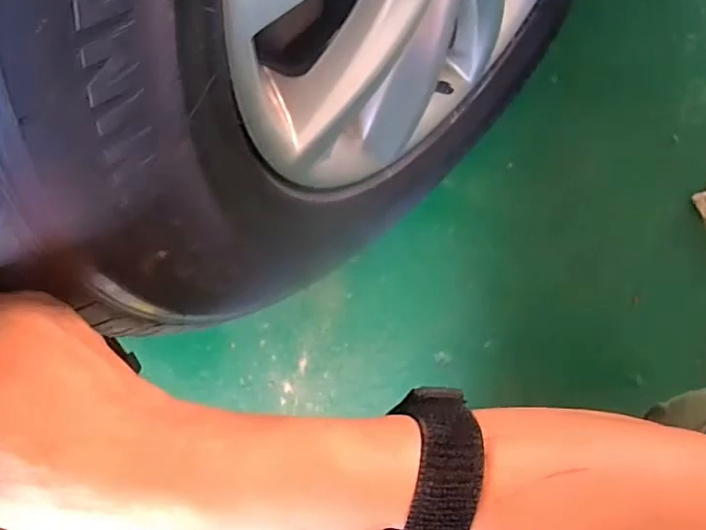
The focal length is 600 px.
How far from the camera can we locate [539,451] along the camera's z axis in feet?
0.577

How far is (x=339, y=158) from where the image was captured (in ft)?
1.242

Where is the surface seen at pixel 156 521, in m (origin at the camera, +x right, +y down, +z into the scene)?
(-0.053, 0.072, 0.149)

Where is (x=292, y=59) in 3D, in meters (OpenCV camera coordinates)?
(-0.029, -0.114, 0.316)

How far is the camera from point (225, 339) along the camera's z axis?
676mm

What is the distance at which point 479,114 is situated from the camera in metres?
0.534

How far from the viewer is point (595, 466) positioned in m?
0.172

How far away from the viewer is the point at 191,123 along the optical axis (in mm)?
184

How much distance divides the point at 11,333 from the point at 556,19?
0.567m

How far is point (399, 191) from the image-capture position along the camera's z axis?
1.578 ft

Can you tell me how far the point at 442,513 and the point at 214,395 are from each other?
22.52 inches

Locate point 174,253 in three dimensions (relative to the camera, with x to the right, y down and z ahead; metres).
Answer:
(-0.069, -0.005, 0.223)

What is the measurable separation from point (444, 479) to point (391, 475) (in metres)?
0.016

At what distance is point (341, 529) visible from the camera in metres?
0.164

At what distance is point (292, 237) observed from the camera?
344 millimetres
